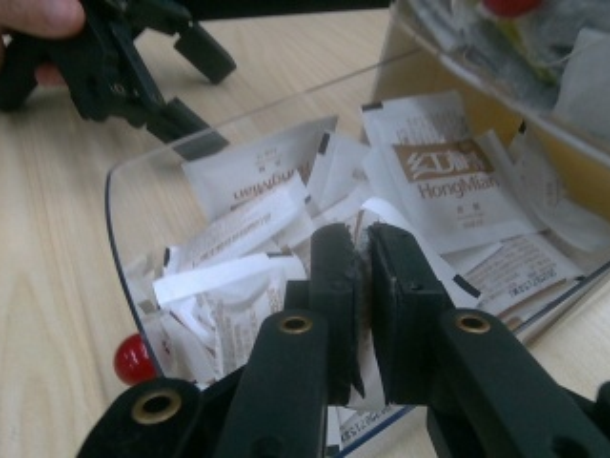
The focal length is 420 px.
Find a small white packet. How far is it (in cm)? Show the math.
Pixel: (420, 119)
Endpoints: (364, 128), (464, 114)
Apparent span = √((464 − 364)² + (128 − 114)²) = 101 px
True span ≈ 4.7 cm
Distance = focal length × true span ÷ apparent span = 420 × 4.7 ÷ 101 = 19.5 cm
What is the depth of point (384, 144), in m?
0.18
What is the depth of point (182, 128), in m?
0.22
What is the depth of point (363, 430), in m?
0.10
